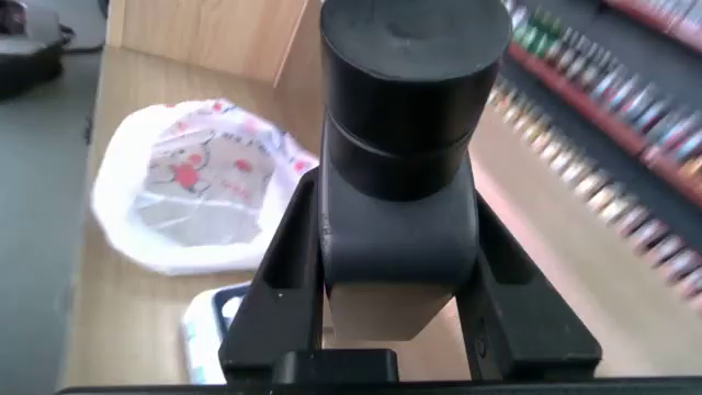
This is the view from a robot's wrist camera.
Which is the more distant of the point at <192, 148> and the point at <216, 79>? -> The point at <216, 79> is farther.
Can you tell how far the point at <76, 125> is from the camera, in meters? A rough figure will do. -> I'd estimate 1.44 m.
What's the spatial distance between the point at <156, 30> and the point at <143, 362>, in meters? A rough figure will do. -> 0.62 m
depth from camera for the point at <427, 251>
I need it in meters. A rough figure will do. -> Roughly 0.08 m.
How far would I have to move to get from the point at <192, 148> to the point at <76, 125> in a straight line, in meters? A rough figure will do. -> roughly 1.26 m
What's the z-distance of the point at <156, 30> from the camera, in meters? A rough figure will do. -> Looks like 0.69 m.
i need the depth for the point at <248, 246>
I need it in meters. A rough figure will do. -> 0.42 m from the camera.
